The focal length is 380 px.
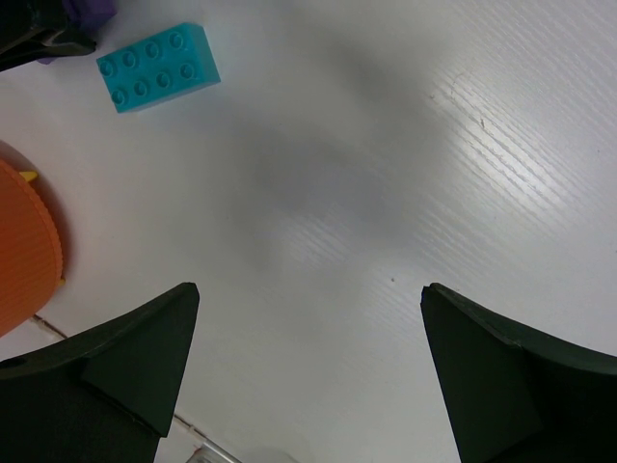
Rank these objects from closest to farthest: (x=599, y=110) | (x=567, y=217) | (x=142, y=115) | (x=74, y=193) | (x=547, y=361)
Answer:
(x=547, y=361) → (x=599, y=110) → (x=567, y=217) → (x=142, y=115) → (x=74, y=193)

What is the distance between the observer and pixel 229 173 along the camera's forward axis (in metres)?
0.246

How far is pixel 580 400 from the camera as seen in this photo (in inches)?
2.44

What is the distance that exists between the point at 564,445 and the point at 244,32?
0.749 feet

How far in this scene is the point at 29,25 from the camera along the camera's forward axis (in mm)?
137

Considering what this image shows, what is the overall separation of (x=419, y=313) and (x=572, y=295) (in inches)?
3.60

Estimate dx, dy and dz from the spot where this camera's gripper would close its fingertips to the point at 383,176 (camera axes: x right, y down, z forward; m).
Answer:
(0.043, -0.058, 0.078)

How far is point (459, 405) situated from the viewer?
0.113 meters

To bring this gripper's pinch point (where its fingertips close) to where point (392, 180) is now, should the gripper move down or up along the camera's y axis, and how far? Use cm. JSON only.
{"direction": "up", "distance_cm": 5.5}

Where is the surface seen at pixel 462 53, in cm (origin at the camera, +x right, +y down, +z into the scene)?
(7.6, -9.5, 19.5)

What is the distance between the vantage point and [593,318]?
0.758 ft

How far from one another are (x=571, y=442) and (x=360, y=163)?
0.181m

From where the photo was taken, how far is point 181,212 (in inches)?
10.40

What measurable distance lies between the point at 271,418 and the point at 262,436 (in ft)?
0.083

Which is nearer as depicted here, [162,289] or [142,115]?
[142,115]

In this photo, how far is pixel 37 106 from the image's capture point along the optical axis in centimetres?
25.7

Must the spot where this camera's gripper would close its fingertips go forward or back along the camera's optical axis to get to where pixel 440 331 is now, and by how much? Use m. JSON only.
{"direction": "back", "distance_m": 0.020}

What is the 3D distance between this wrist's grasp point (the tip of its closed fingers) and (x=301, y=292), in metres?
0.120

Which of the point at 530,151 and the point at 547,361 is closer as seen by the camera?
the point at 547,361

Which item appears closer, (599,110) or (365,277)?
(599,110)

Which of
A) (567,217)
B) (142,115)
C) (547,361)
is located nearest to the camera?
(547,361)

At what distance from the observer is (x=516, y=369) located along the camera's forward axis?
0.081m

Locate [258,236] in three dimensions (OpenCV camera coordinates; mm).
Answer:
(-38, 0, 259)

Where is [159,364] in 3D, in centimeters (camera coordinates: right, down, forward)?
(-4.6, 3.8, 11.2)

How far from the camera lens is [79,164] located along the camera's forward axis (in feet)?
0.876

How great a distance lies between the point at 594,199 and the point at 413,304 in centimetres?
12.0

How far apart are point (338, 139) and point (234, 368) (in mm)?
200
